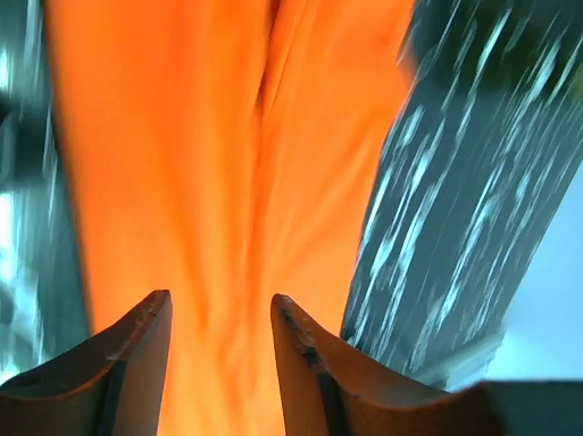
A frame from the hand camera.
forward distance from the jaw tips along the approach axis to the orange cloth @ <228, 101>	10.6 centimetres
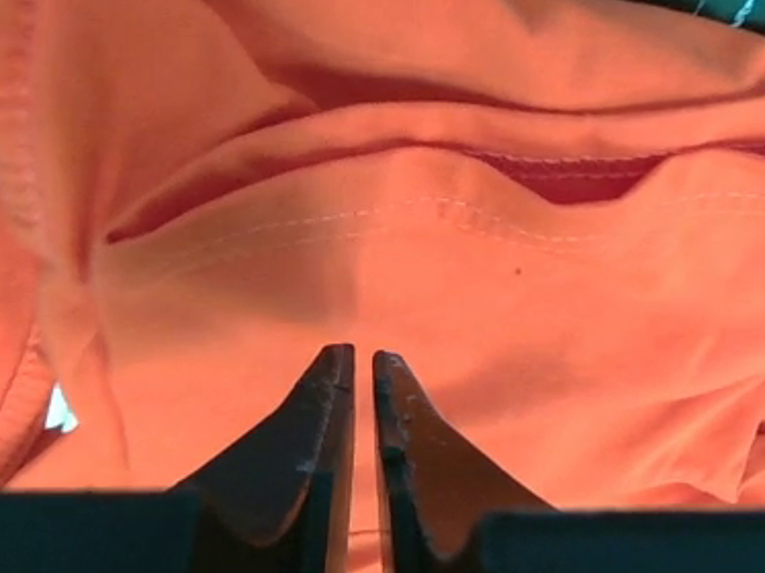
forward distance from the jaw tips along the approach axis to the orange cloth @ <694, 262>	3.8 centimetres
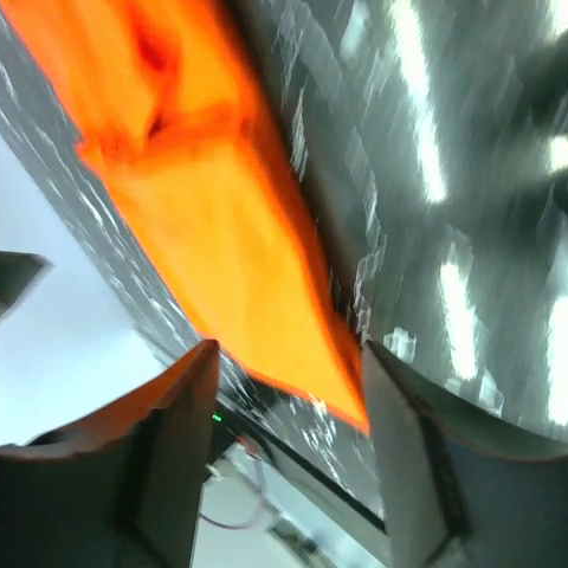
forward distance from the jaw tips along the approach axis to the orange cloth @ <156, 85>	11.4 centimetres
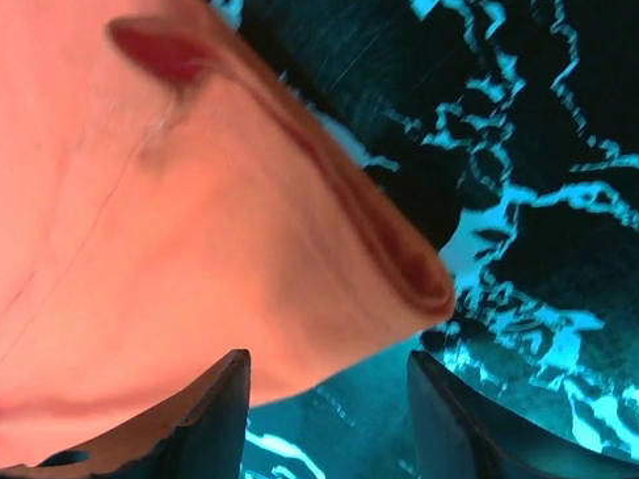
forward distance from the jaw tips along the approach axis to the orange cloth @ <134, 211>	4.0 centimetres
